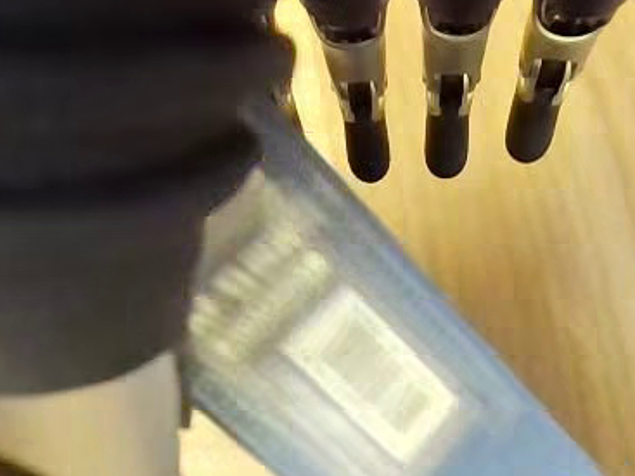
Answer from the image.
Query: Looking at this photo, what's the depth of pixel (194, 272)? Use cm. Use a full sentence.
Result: The depth of pixel (194, 272) is 7 centimetres.
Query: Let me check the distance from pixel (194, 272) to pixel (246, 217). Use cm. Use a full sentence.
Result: Pixel (194, 272) and pixel (246, 217) are 1 centimetre apart.
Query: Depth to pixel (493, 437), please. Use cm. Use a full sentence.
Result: In camera coordinates, pixel (493, 437) has a depth of 8 centimetres.
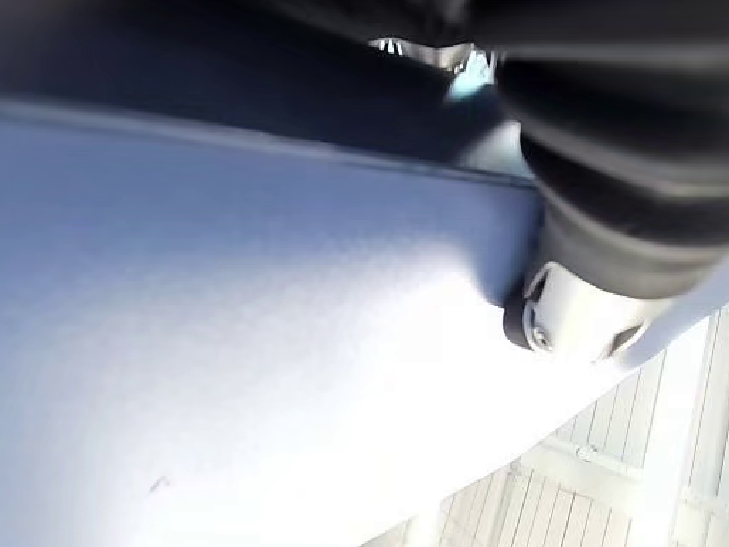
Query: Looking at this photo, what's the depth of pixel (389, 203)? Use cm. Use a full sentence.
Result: The depth of pixel (389, 203) is 7 centimetres.
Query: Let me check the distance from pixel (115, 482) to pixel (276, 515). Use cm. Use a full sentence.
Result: Pixel (115, 482) and pixel (276, 515) are 6 centimetres apart.
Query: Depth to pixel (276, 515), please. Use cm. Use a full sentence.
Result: In camera coordinates, pixel (276, 515) has a depth of 13 centimetres.
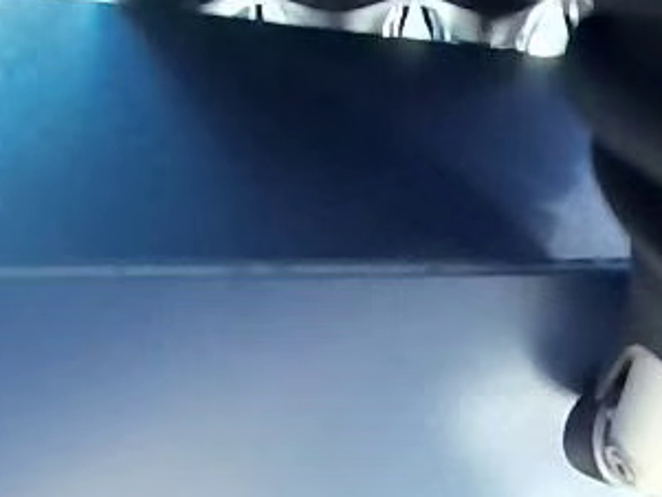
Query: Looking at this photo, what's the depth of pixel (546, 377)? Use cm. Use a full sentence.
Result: The depth of pixel (546, 377) is 10 centimetres.
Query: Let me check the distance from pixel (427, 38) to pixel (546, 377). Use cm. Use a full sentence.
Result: Pixel (427, 38) and pixel (546, 377) are 5 centimetres apart.
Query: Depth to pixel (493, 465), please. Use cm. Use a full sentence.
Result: In camera coordinates, pixel (493, 465) has a depth of 11 centimetres.
